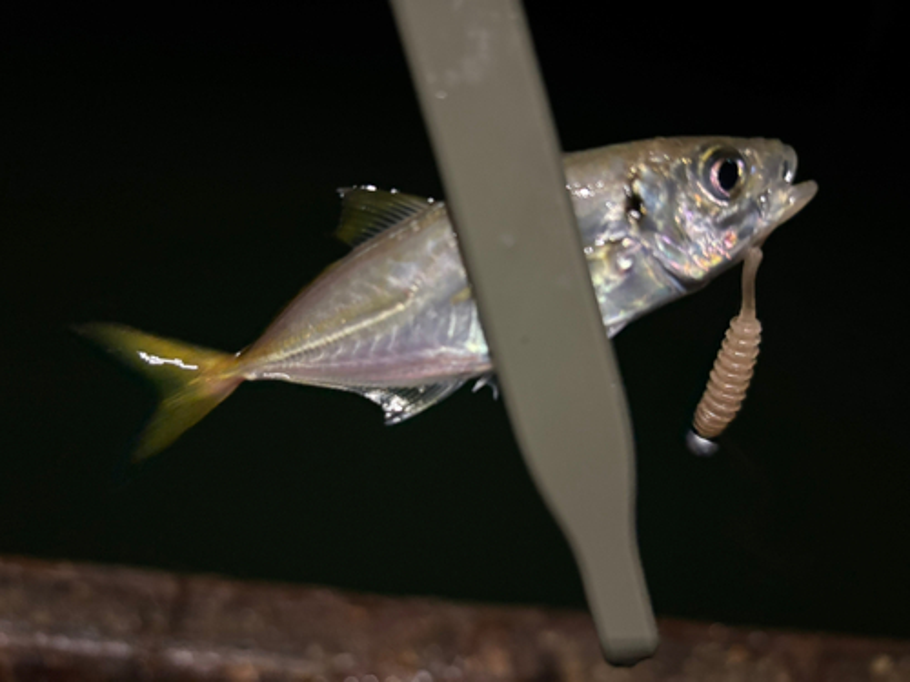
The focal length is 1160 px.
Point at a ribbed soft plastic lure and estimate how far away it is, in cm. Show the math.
Location: (730, 368)
Endpoints: (705, 453), (759, 250)
Size in the image = √((759 − 705)² + (453 − 250)²) = 210 px
Real size ≈ 4.5 cm
Depth = focal length × real size ÷ size in the image = 1160 × 4.5 ÷ 210 = 24.9 cm
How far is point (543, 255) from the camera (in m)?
0.190
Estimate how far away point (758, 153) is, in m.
0.247
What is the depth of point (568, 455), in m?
0.195
